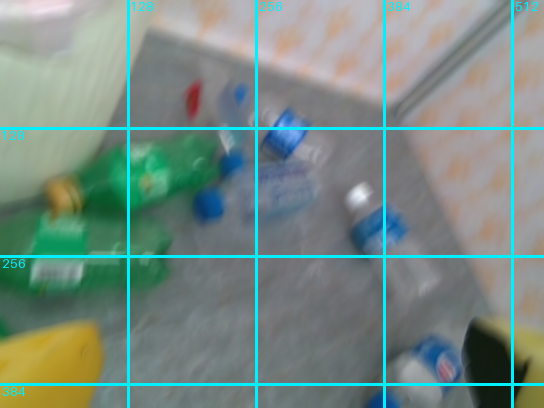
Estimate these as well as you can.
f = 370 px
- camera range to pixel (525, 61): 654 mm.
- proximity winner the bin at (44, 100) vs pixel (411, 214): The bin at (44, 100).
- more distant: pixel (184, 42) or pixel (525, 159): Pixel (525, 159).
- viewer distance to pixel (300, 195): 424 mm.
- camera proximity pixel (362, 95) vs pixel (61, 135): Pixel (61, 135).
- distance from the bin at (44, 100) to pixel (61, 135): 47 mm.
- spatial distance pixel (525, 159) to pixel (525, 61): 176 mm.
